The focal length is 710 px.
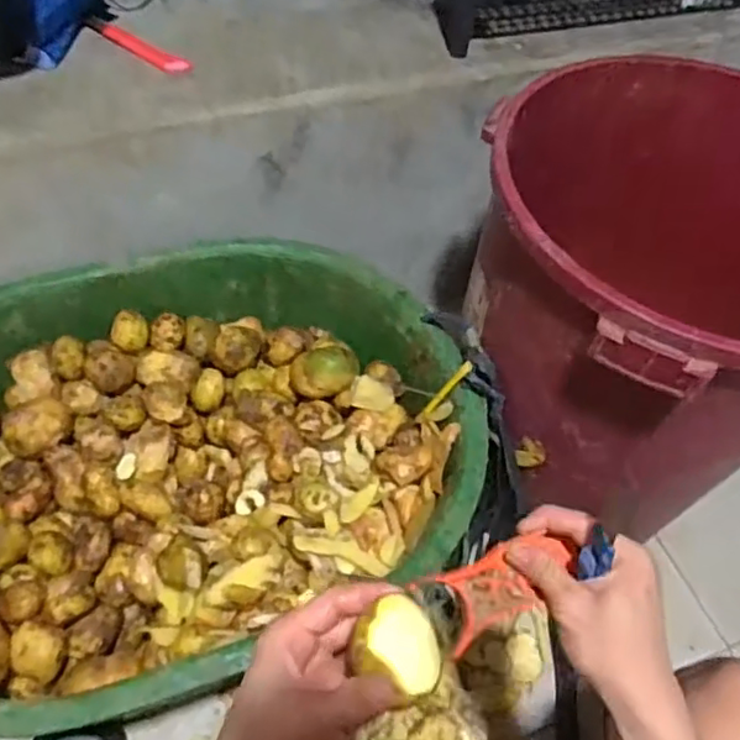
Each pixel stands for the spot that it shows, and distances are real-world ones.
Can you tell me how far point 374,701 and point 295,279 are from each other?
2.221 ft

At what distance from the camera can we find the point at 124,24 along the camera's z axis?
946 mm

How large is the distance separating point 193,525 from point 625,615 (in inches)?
20.34

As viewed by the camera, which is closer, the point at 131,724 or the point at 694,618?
the point at 131,724

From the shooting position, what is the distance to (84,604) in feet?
2.495

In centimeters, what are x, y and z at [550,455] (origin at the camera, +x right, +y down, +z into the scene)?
(20.3, 9.6, 80.3)

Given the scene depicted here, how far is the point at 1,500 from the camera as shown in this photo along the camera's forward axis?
2.737 feet

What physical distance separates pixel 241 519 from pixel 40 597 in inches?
9.17

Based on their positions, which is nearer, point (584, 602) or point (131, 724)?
point (584, 602)

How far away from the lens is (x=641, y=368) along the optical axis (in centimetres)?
60.1

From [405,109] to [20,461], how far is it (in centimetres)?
65.6

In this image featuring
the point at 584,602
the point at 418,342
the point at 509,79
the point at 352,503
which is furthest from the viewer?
the point at 509,79

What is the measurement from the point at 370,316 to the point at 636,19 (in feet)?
2.089

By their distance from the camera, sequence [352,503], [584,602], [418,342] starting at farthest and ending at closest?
1. [418,342]
2. [352,503]
3. [584,602]

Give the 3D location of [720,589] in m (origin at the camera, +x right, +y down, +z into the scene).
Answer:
(0.496, 0.311, 1.009)

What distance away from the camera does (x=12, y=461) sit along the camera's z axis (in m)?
0.836

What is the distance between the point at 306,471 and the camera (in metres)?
0.822

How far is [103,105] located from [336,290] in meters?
0.358

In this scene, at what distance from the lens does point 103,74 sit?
868 millimetres

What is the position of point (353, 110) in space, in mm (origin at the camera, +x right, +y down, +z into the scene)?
(-21, -333, 911)

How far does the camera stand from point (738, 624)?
0.987 metres

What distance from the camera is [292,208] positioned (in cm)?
101.6
